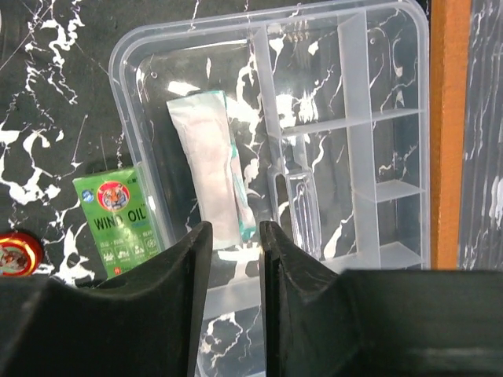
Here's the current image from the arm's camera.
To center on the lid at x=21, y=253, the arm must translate left.
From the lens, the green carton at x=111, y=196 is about 5.9 inches away.
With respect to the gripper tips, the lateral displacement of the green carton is 2.4 inches left.
